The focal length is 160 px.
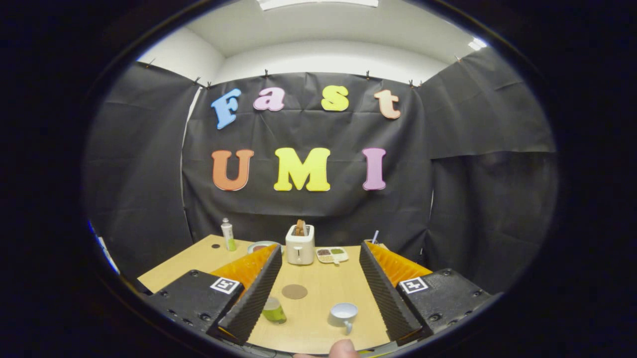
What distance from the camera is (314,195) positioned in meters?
0.94

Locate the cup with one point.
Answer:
(344, 314)

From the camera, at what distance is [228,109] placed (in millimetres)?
915

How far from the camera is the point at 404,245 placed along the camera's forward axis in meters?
0.91

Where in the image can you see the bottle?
(273, 311)

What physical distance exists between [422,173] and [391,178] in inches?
9.18

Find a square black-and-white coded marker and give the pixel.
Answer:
[225, 285]

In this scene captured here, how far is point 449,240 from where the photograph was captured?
26.46 inches

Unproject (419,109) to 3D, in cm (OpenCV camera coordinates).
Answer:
(75.2, -65.6, 94.7)

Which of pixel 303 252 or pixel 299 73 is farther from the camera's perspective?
pixel 299 73

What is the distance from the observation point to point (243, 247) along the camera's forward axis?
29.62 inches

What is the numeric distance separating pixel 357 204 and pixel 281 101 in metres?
0.93

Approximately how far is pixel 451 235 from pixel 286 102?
4.748 feet

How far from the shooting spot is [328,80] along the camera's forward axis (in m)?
0.97

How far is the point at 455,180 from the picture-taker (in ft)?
2.31

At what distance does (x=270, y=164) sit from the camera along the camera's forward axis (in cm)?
94.1

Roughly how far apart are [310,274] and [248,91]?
1.39 m

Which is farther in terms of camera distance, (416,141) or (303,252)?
(416,141)

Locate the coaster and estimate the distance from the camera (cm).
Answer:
(294, 291), 43.0 cm

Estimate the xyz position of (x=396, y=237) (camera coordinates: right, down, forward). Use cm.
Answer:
(48.6, 42.0, 92.5)
